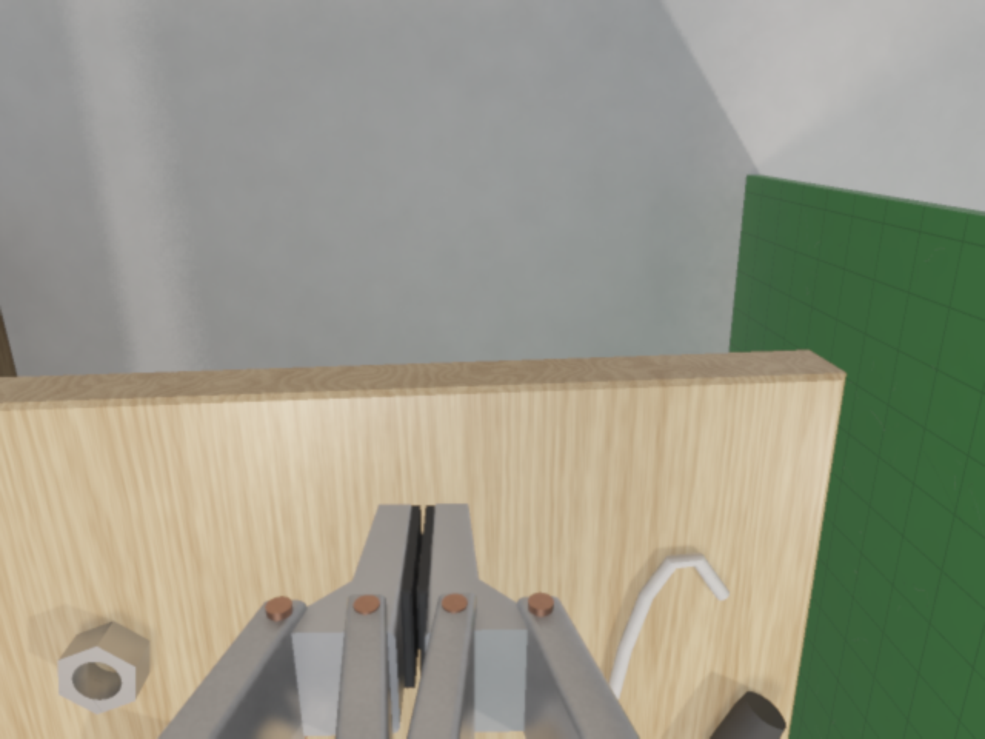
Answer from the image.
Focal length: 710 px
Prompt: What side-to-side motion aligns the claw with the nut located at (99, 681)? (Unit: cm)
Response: left 12.5cm

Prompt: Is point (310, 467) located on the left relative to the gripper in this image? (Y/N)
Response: Y

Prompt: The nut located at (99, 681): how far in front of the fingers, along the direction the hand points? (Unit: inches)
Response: 2.6in

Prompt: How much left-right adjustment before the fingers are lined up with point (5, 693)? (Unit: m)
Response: left 0.162m

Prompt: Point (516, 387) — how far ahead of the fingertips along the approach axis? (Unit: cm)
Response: 8.2cm

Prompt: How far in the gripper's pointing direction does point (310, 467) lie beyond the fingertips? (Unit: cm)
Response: 7.7cm

